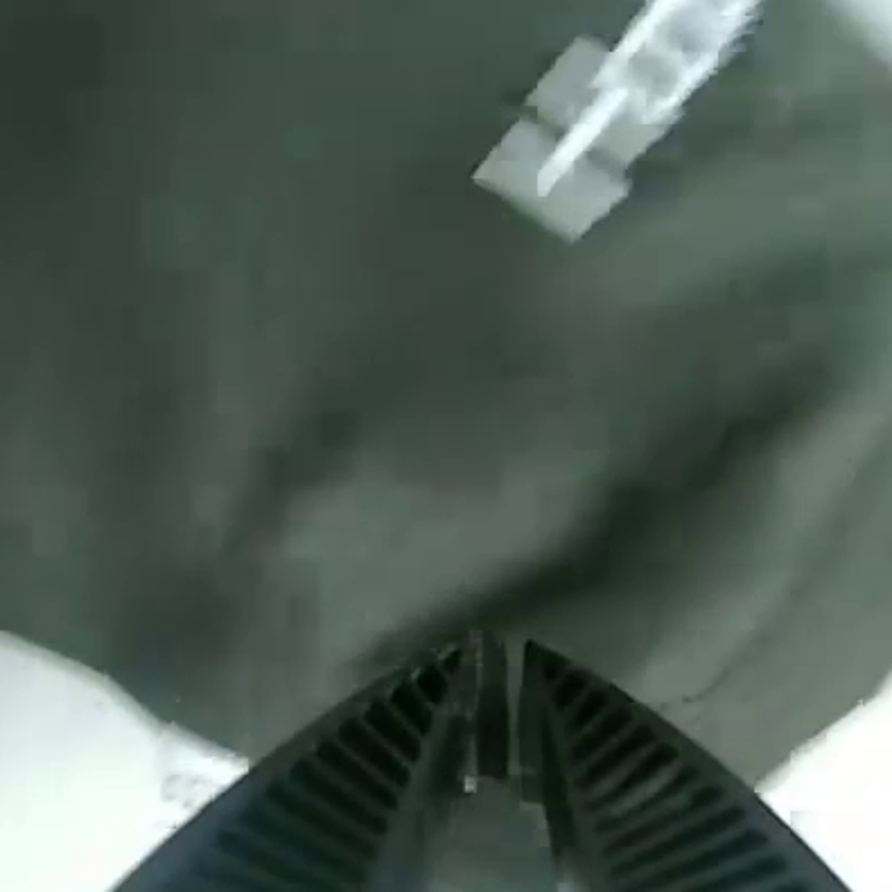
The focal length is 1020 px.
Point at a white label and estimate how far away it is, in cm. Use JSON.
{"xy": [595, 127], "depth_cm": 15.5}
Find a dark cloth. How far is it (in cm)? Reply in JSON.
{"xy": [495, 387], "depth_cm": 16.5}
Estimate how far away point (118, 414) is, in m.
0.159
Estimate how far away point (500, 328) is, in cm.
16.2
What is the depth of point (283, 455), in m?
0.165
